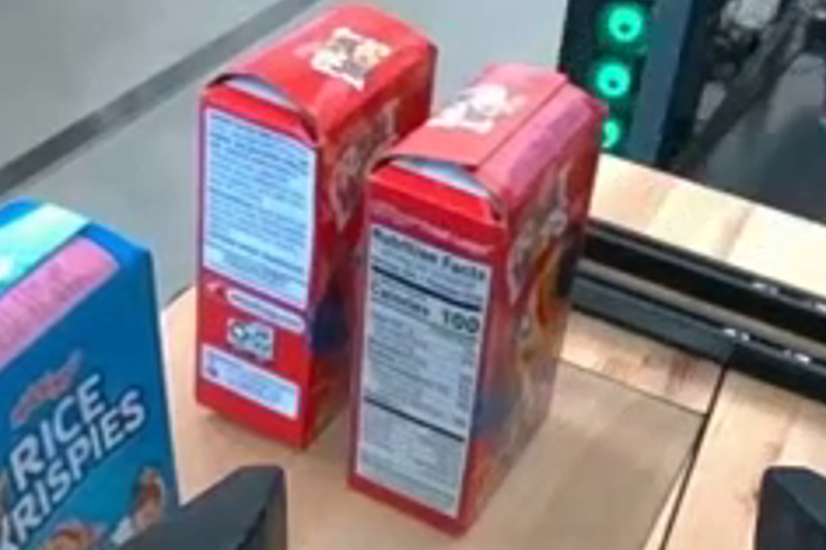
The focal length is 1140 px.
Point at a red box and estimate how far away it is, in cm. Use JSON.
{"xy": [477, 194], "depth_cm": 28.4}
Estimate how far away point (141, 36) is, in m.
2.83
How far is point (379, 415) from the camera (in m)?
0.34
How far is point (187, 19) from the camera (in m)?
2.95
